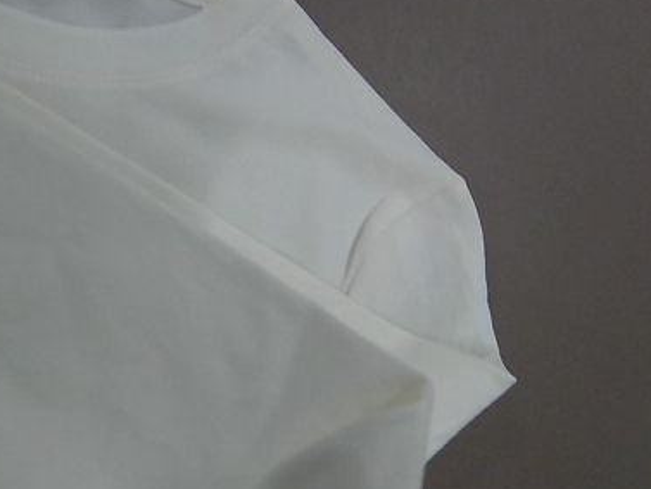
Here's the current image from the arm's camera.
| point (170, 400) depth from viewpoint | 26.5 cm |
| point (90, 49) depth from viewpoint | 30.6 cm |
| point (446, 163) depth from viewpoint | 38.6 cm |
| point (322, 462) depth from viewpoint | 18.3 cm |
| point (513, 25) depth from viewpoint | 43.1 cm |
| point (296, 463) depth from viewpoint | 18.7 cm |
